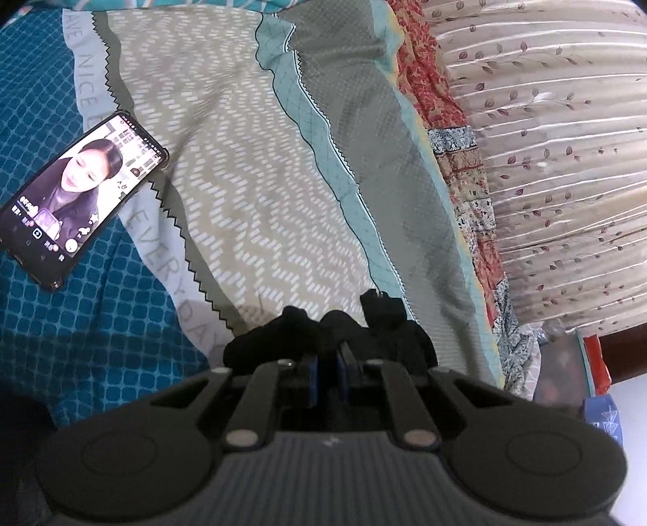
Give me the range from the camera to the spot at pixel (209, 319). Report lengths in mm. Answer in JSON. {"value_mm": 191}
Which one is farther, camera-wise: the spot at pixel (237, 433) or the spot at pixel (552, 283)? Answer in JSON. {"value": "spot at pixel (552, 283)"}
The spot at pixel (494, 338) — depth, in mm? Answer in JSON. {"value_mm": 812}
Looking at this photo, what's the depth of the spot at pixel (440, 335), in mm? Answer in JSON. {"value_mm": 644}
